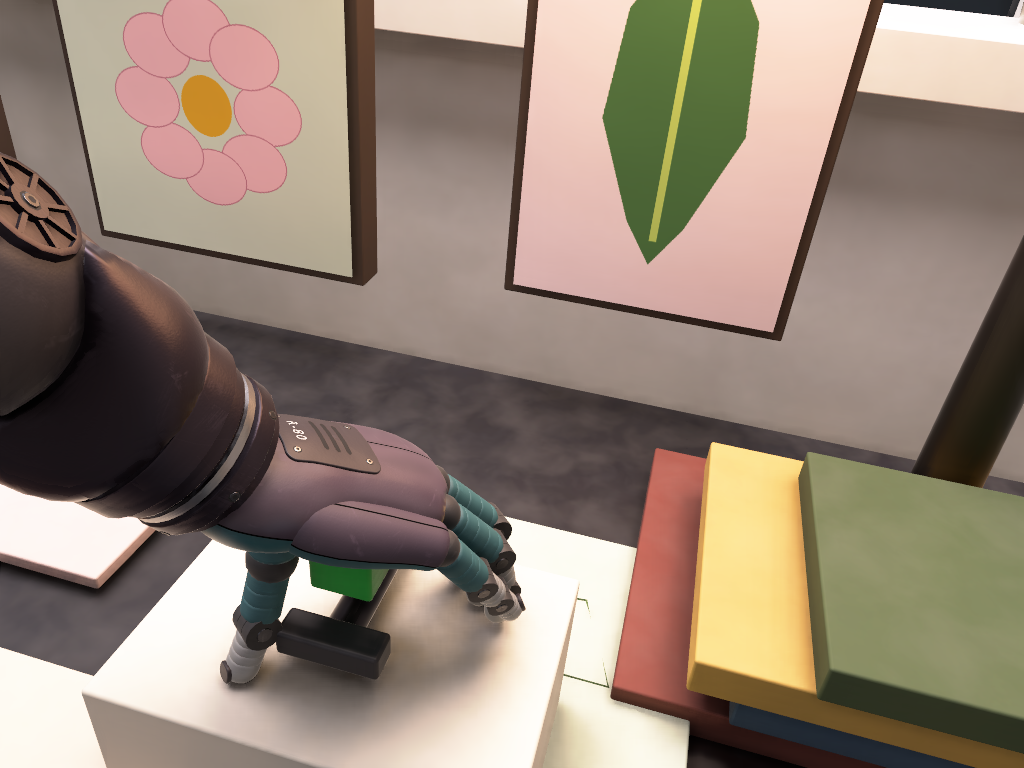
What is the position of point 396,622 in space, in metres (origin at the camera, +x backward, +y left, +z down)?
(-0.387, 0.058, 0.119)

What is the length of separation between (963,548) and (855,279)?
1394mm

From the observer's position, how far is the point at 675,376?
6.527 ft

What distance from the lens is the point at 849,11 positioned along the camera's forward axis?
55.6 cm

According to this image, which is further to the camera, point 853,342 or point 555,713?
point 853,342

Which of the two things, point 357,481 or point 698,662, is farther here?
point 698,662

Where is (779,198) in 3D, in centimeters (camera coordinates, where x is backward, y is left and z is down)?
(-63.2, -21.8, -15.1)

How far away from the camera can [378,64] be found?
178.5 cm

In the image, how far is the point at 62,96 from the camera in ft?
6.697

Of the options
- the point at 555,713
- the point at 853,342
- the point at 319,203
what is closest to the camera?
the point at 555,713

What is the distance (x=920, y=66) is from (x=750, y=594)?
0.700 meters

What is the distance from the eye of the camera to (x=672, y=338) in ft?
6.360

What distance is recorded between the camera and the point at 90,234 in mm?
2247

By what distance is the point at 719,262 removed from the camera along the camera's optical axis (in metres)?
0.672

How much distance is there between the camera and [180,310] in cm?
23.0

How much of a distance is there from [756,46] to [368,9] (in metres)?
0.321

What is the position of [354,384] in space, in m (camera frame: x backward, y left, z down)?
(-0.784, 0.159, 0.001)

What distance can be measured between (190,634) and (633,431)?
0.475 meters

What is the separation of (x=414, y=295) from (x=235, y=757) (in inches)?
70.25

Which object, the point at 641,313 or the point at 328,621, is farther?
the point at 641,313

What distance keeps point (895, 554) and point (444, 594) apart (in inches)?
11.14

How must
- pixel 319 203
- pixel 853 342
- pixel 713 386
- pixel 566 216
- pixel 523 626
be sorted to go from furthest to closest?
1. pixel 713 386
2. pixel 853 342
3. pixel 319 203
4. pixel 566 216
5. pixel 523 626

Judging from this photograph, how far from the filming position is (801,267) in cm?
66.0
